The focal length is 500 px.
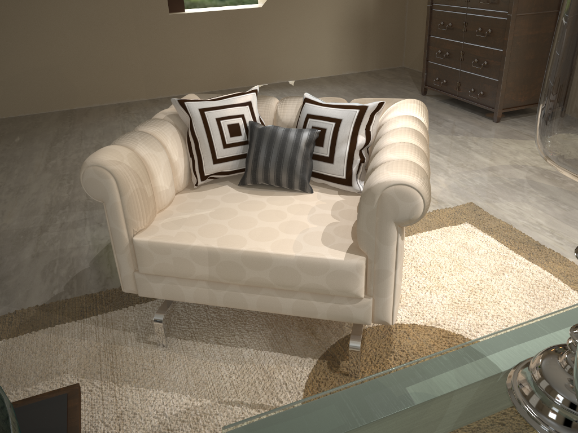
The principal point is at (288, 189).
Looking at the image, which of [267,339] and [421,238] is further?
[421,238]

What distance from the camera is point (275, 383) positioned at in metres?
1.24

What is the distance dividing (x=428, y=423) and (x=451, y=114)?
5539mm

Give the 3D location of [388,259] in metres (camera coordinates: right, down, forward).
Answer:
(0.22, 0.16, 1.12)

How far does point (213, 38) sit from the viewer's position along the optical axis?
3873 millimetres

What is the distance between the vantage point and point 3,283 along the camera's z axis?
1693 mm

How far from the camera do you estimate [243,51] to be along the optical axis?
4.00 m

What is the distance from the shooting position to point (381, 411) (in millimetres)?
7193

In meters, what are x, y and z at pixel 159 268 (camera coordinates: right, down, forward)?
(-0.33, 0.20, 1.27)

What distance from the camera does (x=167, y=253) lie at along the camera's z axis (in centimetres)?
124

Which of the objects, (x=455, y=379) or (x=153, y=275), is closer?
(x=153, y=275)

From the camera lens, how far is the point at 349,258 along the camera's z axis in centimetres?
113

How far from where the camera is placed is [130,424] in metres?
1.15

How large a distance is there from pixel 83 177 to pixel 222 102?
46 centimetres

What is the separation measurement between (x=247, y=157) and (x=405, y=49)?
3499mm

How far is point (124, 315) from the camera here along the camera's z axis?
1494 mm

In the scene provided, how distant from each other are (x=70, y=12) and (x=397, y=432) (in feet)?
21.7

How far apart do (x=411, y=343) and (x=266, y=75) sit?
3.16 metres

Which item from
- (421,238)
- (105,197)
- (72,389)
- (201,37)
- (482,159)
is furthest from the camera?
(201,37)

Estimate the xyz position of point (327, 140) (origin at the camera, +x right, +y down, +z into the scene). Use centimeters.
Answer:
(11, -14, 141)

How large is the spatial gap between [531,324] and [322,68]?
5.60 meters

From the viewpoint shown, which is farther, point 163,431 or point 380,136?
point 380,136

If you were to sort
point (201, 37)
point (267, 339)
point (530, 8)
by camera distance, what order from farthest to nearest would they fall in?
point (201, 37)
point (530, 8)
point (267, 339)
